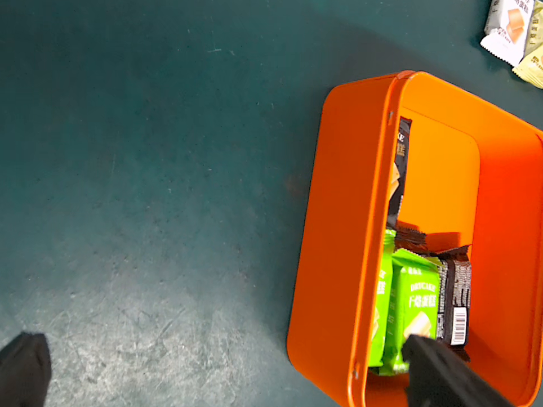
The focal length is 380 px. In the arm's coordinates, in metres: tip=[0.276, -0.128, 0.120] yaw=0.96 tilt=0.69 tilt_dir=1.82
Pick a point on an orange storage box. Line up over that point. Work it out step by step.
Orange storage box: pixel (481, 175)
Spot straight below the gripper: (126, 262)
Error right in the picture ≈ 0.296 m
Error up in the picture ≈ 0.034 m
Picture right, in the arm's axes = (cos(yaw), sin(yaw)) = (cos(0.96), sin(0.96)) = (0.574, 0.819)
Picture up, in the arm's axes = (-sin(yaw), cos(yaw)) = (-0.819, 0.574)
Move = error right * picture right + error up * picture up = 0.296 * (0.574, 0.819) + 0.034 * (-0.819, 0.574) = (0.142, 0.262) m
Target = tip + move = (0.276, -0.128) + (0.142, 0.262) = (0.418, 0.134) m
Distance to move = sqrt(0.142^2 + 0.262^2) = 0.298 m
Lined up before the move (within 0.02 m)? 0.298 >= 0.02, so no
